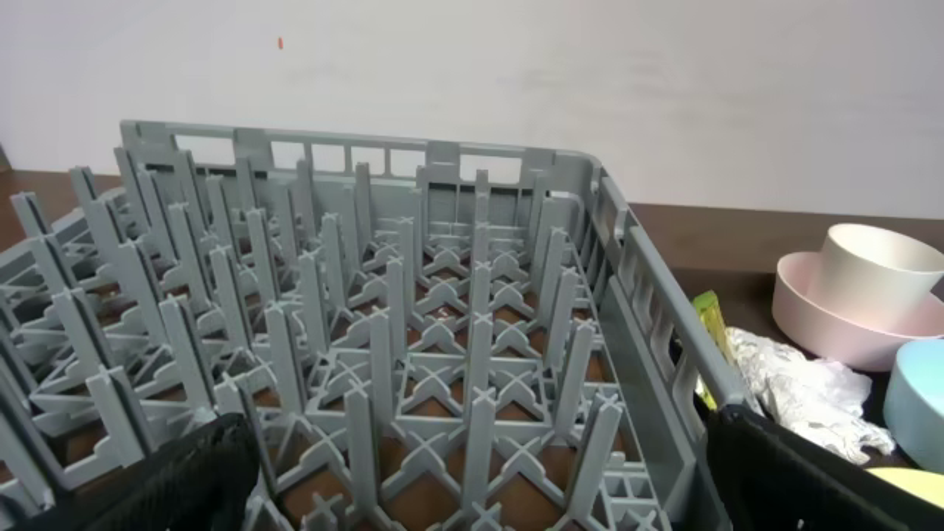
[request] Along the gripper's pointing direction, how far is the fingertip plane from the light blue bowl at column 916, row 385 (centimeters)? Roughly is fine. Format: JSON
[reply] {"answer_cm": 15}
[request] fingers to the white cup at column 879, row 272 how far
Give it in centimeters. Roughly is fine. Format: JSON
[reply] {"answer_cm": 37}
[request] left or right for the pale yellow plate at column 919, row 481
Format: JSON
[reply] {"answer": "right"}
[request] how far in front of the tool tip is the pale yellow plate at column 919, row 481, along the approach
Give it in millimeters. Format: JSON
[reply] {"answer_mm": 114}
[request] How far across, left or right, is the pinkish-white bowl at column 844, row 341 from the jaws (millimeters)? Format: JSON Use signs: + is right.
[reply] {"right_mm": 273}
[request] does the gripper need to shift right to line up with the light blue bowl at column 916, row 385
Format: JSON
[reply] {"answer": true}
